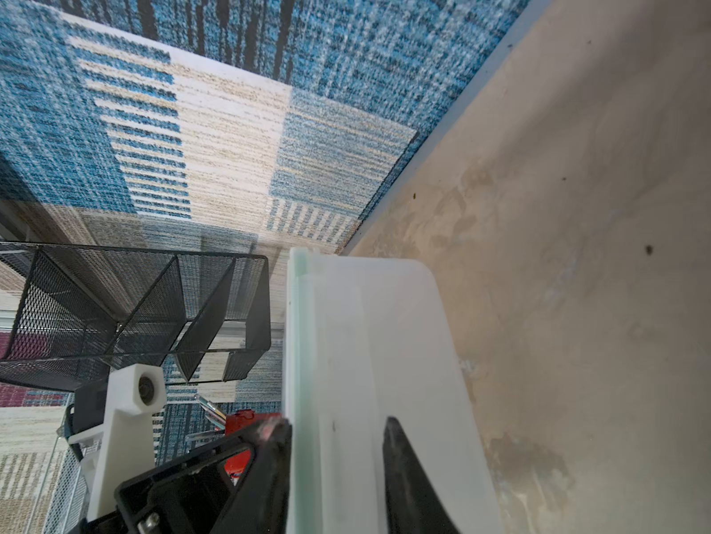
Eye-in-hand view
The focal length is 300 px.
<question>What's the camera's distance to the surface at [159, 387]?
A. 224.5 cm
B. 24.5 cm
C. 51.3 cm
D. 107.3 cm</question>
<answer>B</answer>
<question>How far is the surface at [216, 421] from where the picture was taken?
A. 56.9 cm
B. 30.6 cm</question>
<answer>A</answer>
<question>Checking: how far is the surface at [190, 422] from my camera right now?
A. 43.5 cm
B. 28.8 cm
C. 19.1 cm
D. 65.6 cm</question>
<answer>D</answer>
<question>Find the distance between the surface at [651, 56] and the camera.
A. 5.2 cm
B. 1.1 cm
C. 2.4 cm
D. 11.2 cm</question>
<answer>D</answer>
<question>Please compute the straight-line distance between the surface at [396, 182] and the surface at [216, 421].
A. 54.4 cm
B. 101.4 cm
C. 189.3 cm
D. 353.1 cm</question>
<answer>A</answer>
